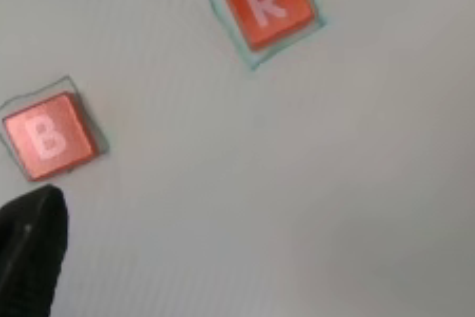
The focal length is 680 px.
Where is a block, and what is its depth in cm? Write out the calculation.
Pixel: (53, 144)
Endpoints: (13, 152), (85, 123)
Size in the image = √((85 − 13)² + (152 − 123)²) = 78 px
Physical size ≈ 3.3 cm
Depth = focal length × physical size ÷ size in the image = 680 × 3.3 ÷ 78 = 28.8 cm
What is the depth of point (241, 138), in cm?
30.7
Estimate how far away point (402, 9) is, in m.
0.304
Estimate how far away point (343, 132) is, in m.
0.311
